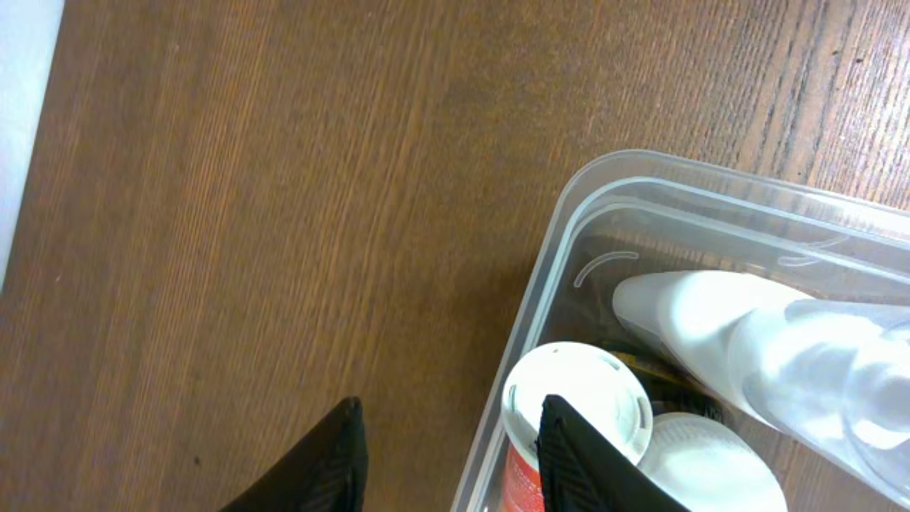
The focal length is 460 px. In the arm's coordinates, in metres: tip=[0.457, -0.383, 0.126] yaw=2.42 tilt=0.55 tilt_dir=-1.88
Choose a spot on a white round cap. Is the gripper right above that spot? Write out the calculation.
White round cap: pixel (566, 369)
Going straight down, the gripper lands at: (483, 383)
Error right in the image ≈ 0.022 m
Error up in the image ≈ 0.008 m
Image right, in the arm's axes = (cos(yaw), sin(yaw)) = (cos(2.42), sin(2.42)) = (-0.751, 0.661)
Image up, in the arm's axes = (-sin(yaw), cos(yaw)) = (-0.661, -0.751)
Move = error right × image right + error up × image up = 0.022 × (-0.751, 0.661) + 0.008 × (-0.661, -0.751) = (-0.022, 0.009) m
Target = tip + move = (0.457, -0.383) + (-0.022, 0.009) = (0.435, -0.374) m
Distance to move = √((-0.022)² + 0.009²) = 0.024 m
Lined up (within 0.02 m)? 0.024 ≥ 0.02, so no
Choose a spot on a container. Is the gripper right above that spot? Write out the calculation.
Container: pixel (674, 232)
Going straight down, the gripper lands at: (483, 383)
Error right in the image ≈ 0.069 m
Error up in the image ≈ 0.052 m
Image right, in the arm's axes = (cos(yaw), sin(yaw)) = (cos(2.42), sin(2.42)) = (-0.751, 0.661)
Image up, in the arm's axes = (-sin(yaw), cos(yaw)) = (-0.661, -0.751)
Move = error right × image right + error up × image up = 0.069 × (-0.751, 0.661) + 0.052 × (-0.661, -0.751) = (-0.086, 0.007) m
Target = tip + move = (0.457, -0.383) + (-0.086, 0.007) = (0.371, -0.376) m
Distance to move = √((-0.086)² + 0.007²) = 0.086 m
Lined up (within 0.02 m)? 0.086 ≥ 0.02, so no
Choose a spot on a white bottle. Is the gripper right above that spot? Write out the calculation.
White bottle: pixel (680, 307)
Going straight down, the gripper lands at: (483, 383)
Error right in the image ≈ 0.050 m
Error up in the image ≈ 0.023 m
Image right, in the arm's axes = (cos(yaw), sin(yaw)) = (cos(2.42), sin(2.42)) = (-0.751, 0.661)
Image up, in the arm's axes = (-sin(yaw), cos(yaw)) = (-0.661, -0.751)
Move = error right × image right + error up × image up = 0.050 × (-0.751, 0.661) + 0.023 × (-0.661, -0.751) = (-0.053, 0.016) m
Target = tip + move = (0.457, -0.383) + (-0.053, 0.016) = (0.404, -0.367) m
Distance to move = √((-0.053)² + 0.016²) = 0.055 m
Lined up (within 0.02 m)? 0.055 ≥ 0.02, so no
